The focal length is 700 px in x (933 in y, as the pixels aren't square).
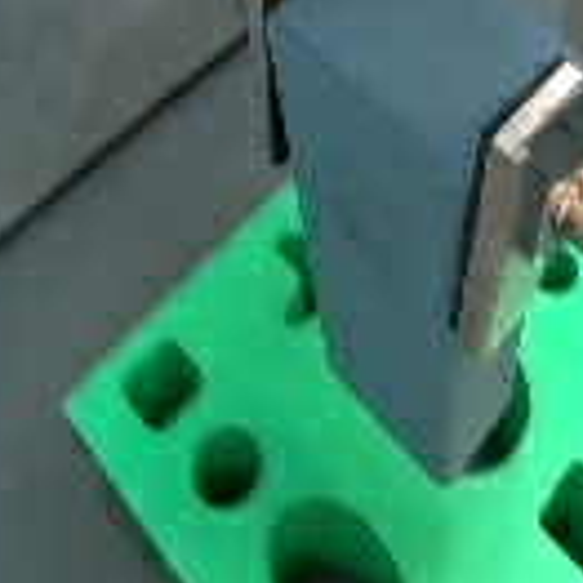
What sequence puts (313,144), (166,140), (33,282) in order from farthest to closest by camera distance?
(166,140), (33,282), (313,144)

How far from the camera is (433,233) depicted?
12.8 centimetres

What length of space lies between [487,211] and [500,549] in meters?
0.145

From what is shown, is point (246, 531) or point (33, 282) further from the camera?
point (33, 282)

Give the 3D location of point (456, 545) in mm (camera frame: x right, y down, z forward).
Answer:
(57, 66, 235)

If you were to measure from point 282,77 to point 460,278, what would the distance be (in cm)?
4.7

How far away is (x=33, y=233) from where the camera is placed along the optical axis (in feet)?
1.285

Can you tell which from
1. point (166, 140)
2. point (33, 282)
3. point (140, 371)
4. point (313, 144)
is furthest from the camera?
point (166, 140)

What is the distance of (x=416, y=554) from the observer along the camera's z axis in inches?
9.26

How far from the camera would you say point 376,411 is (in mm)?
204

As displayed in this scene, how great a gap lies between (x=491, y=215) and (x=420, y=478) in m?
0.146

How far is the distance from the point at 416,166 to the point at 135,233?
11.17 inches

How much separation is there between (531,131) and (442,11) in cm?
3.1

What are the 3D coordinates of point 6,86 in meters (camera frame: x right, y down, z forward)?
(-0.150, -0.081, 0.386)

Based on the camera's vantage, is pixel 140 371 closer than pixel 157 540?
No

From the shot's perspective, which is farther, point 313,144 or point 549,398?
point 549,398

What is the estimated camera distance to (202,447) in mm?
267

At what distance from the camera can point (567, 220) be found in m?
0.112

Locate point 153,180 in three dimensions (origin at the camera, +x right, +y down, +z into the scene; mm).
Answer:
(-77, -46, 402)

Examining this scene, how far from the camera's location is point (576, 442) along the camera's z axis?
249mm

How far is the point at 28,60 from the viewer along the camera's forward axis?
39.1 centimetres

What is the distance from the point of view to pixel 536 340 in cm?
27.1

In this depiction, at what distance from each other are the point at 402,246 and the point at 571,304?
16.6cm
